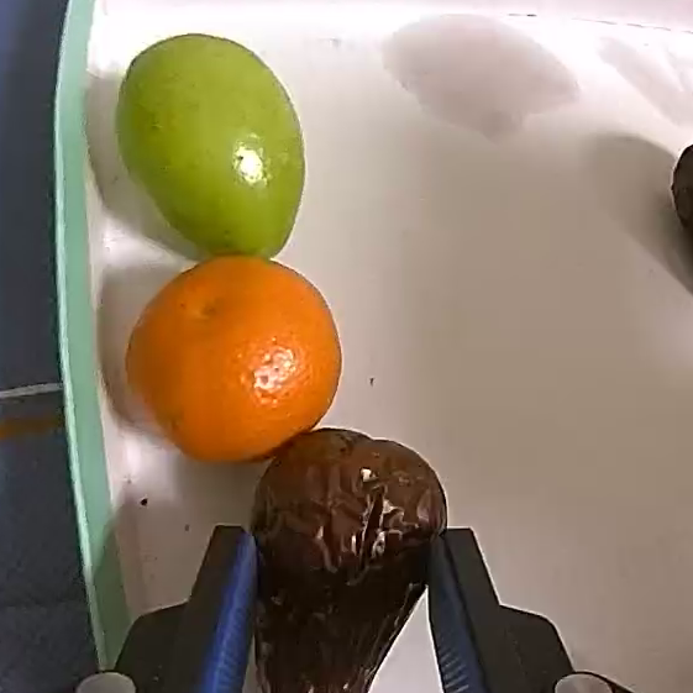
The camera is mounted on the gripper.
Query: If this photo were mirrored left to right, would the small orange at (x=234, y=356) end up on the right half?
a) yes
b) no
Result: a
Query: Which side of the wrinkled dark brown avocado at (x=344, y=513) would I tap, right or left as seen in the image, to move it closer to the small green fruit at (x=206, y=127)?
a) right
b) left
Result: a
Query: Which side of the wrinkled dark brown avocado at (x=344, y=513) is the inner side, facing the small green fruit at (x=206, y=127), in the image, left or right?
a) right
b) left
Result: b
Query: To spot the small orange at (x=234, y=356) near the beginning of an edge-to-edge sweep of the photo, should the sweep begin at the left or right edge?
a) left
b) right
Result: a
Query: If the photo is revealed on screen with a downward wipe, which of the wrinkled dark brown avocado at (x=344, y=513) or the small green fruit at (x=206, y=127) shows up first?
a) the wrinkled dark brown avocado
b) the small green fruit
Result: b
